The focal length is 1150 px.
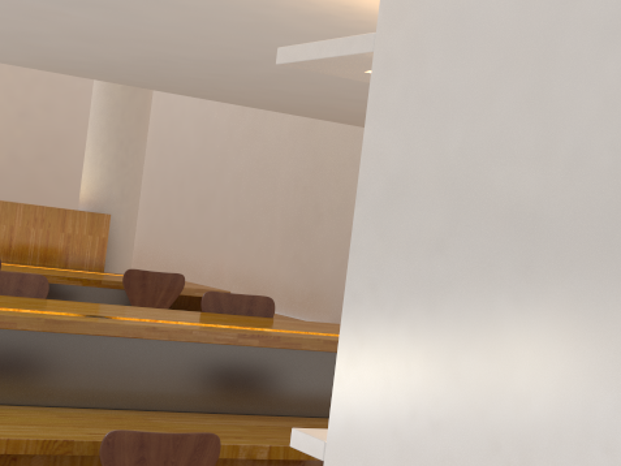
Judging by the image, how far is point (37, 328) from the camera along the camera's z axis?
3.96 meters

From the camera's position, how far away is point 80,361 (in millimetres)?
4073

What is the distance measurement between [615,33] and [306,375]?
3.93 metres

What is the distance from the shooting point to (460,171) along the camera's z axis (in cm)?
83

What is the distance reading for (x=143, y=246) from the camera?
11.2 meters

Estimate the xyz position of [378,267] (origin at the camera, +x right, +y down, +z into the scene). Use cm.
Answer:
(5, 3, 89)

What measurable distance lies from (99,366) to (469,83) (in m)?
3.45

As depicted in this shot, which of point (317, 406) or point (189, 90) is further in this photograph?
point (317, 406)

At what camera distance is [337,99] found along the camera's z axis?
1.96 meters

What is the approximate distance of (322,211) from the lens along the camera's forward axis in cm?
862

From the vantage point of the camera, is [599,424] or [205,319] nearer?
[599,424]

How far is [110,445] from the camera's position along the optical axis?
130 inches

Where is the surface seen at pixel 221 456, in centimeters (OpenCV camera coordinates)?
(-29, 73, 379)

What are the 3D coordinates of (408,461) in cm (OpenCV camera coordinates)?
(7, 16, 84)

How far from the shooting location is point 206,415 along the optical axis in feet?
14.1

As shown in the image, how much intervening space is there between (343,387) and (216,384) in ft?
11.5

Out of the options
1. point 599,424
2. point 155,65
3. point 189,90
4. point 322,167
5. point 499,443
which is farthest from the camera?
point 322,167

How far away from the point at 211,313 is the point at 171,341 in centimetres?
103

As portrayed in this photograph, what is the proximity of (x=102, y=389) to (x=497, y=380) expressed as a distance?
350cm

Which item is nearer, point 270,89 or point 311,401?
point 270,89

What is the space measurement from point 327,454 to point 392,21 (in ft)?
1.13

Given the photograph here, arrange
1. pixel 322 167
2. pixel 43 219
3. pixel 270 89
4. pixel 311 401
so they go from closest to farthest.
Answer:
pixel 270 89 → pixel 311 401 → pixel 43 219 → pixel 322 167

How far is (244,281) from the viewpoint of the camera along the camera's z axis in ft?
31.1
